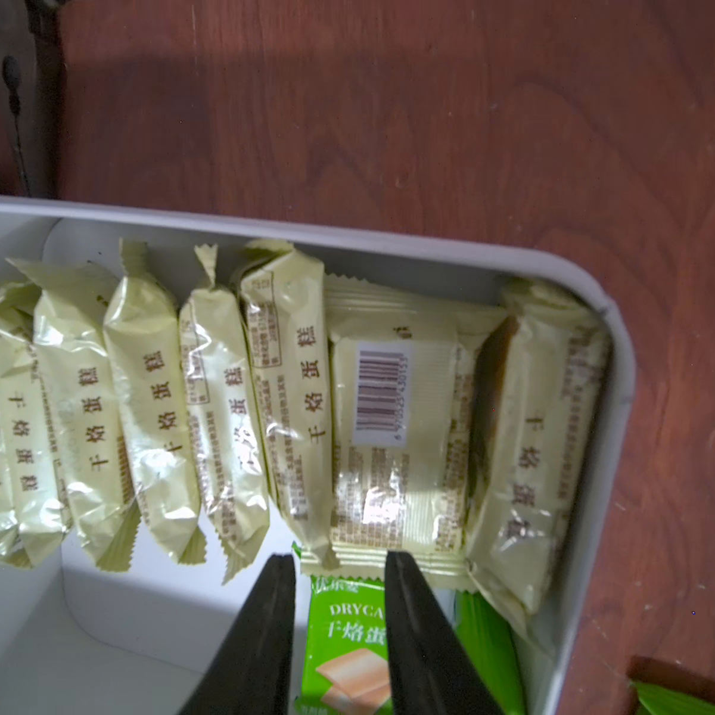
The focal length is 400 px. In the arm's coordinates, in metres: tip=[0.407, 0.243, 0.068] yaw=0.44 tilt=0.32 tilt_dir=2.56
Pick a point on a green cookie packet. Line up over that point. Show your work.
Green cookie packet: pixel (347, 666)
Spot straight below the gripper: (361, 531)
Offset right in the image ~ -0.007 m
Offset up in the image ~ -0.063 m
Image right, in the arm's axes = (cos(yaw), sin(yaw)) = (cos(0.44), sin(0.44)) = (0.905, 0.426)
Image up, in the arm's axes = (-sin(yaw), cos(yaw)) = (-0.426, 0.905)
Move = offset right * image right + offset up * image up = -0.007 * (0.905, 0.426) + (-0.063) * (-0.426, 0.905) = (0.021, -0.060) m
New position = tip + move = (0.407, 0.243) + (0.021, -0.060) = (0.428, 0.183) m
Length of the move = sqrt(0.021**2 + (-0.060)**2) = 0.064 m
Lined up before moving (within 0.02 m)? 0.064 >= 0.02, so no
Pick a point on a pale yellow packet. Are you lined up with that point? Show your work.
Pale yellow packet: pixel (141, 323)
Spot straight below the gripper: (361, 531)
Offset right in the image ~ -0.059 m
Offset up in the image ~ 0.055 m
Image right, in the arm's axes = (cos(yaw), sin(yaw)) = (cos(0.44), sin(0.44)) = (0.905, 0.426)
Image up, in the arm's axes = (-sin(yaw), cos(yaw)) = (-0.426, 0.905)
Move = offset right * image right + offset up * image up = -0.059 * (0.905, 0.426) + 0.055 * (-0.426, 0.905) = (-0.077, 0.025) m
New position = tip + move = (0.407, 0.243) + (-0.077, 0.025) = (0.330, 0.268) m
Length of the move = sqrt((-0.077)**2 + 0.025**2) = 0.081 m
Lined up (within 0.02 m)? 0.081 >= 0.02, so no
